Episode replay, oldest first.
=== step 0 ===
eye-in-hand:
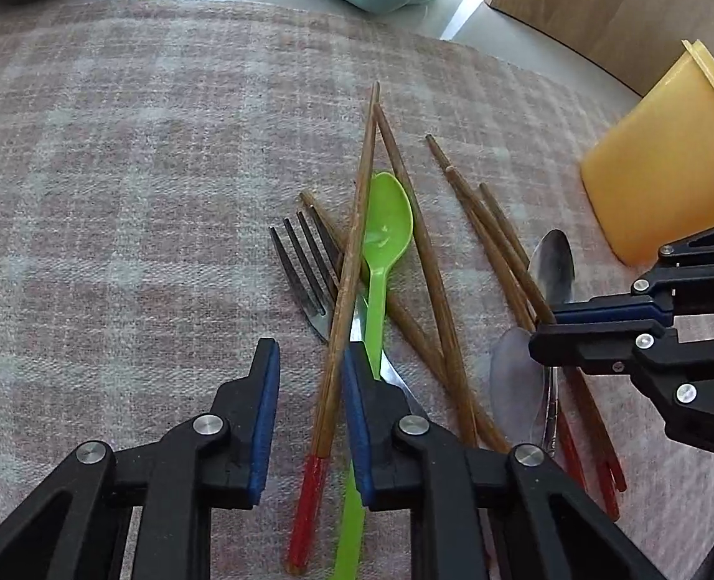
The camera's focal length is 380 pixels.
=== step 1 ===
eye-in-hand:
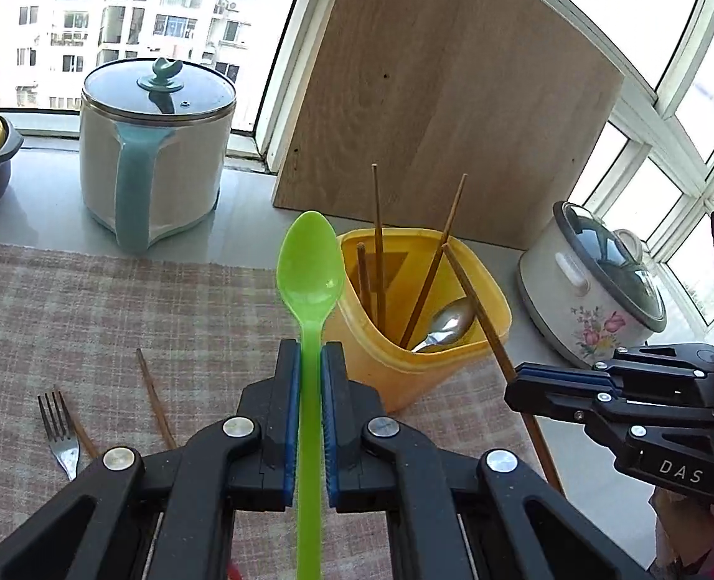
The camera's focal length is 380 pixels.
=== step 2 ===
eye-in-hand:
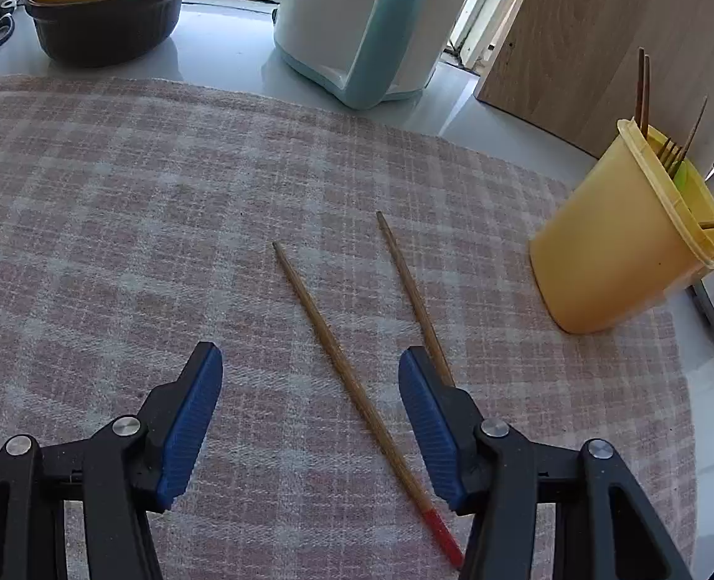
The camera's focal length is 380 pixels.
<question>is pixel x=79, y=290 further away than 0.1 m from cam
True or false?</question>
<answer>true</answer>
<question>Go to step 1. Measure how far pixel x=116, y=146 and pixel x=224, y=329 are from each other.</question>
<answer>0.195 m</answer>
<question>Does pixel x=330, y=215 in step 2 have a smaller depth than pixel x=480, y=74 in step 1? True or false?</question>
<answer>true</answer>
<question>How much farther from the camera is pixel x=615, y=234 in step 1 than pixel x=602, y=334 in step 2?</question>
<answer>0.219 m</answer>
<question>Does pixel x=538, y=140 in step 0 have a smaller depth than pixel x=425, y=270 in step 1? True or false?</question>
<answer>true</answer>
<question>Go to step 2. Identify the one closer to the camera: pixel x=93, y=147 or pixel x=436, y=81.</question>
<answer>pixel x=93, y=147</answer>
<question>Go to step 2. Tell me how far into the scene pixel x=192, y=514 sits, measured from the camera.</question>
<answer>0.143 m</answer>
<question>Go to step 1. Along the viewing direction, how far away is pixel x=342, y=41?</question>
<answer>0.369 m</answer>
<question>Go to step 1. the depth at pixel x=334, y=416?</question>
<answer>0.086 m</answer>
